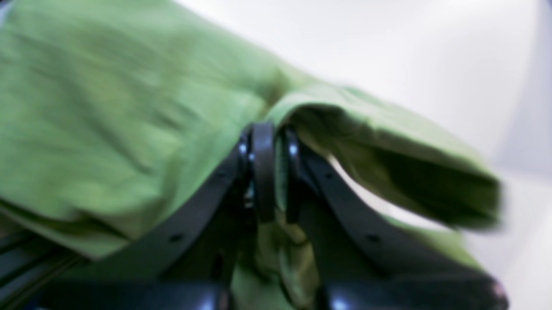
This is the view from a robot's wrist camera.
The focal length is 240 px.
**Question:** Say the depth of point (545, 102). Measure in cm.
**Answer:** Depth: 30.4 cm.

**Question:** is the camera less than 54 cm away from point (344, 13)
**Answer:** yes

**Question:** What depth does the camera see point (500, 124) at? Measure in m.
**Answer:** Looks like 0.277 m.

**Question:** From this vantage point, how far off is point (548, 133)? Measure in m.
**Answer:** Its depth is about 0.303 m.

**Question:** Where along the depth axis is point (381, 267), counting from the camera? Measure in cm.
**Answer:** Point (381, 267) sits about 5.0 cm away.

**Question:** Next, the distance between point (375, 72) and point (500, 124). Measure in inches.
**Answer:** Best guess: 7.1 in.

